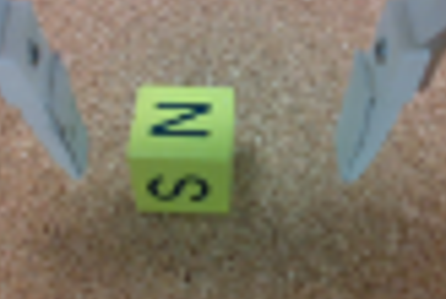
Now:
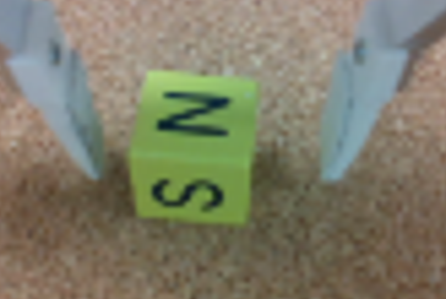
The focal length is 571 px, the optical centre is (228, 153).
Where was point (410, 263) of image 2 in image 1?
[371, 239]
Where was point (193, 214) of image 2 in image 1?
[184, 205]
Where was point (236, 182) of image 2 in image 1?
[219, 175]
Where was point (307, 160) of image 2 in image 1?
[281, 156]
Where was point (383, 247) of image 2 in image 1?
[348, 226]
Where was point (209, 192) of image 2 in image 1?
[197, 186]
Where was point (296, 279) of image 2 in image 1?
[274, 257]
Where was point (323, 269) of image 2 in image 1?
[297, 247]
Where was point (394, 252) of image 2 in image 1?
[357, 230]
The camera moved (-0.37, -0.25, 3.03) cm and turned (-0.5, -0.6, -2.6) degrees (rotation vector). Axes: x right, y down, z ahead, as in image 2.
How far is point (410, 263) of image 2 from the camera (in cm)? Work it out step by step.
Same point in image 1: (371, 239)
Lens distortion: small
With the camera's turn undone = (371, 239) rotated by (0.5, 0.6, 2.6) degrees = (373, 241)
Disparity in x = 373 − 410 = -37 px
Pixels from centre = 373 − 228 = 145 px
Depth = (focal length × move right − pixels from centre × move ahead) ÷ disparity = (571 × (-0.37) − 145 × 3.03) ÷ (-37) = (-211.27 − 439.35) ÷ (-37) = -650.62 ÷ (-37) = 17.6 cm
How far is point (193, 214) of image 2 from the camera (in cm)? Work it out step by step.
Same point in image 1: (184, 205)
Lens distortion: small
With the camera's turn undone = (184, 205) rotated by (0.5, 0.6, 2.6) degrees = (188, 198)
Disparity in y = 198 − 214 = -16 px
Pixels from centre = 198 − 153 = 45 px
Depth = (focal length × move down − pixels from centre × move ahead) ÷ disparity = (571 × (-0.25) − 45 × 3.03) ÷ (-16) = (-142.75 − 136.35) ÷ (-16) = -279.1 ÷ (-16) = 17.4 cm
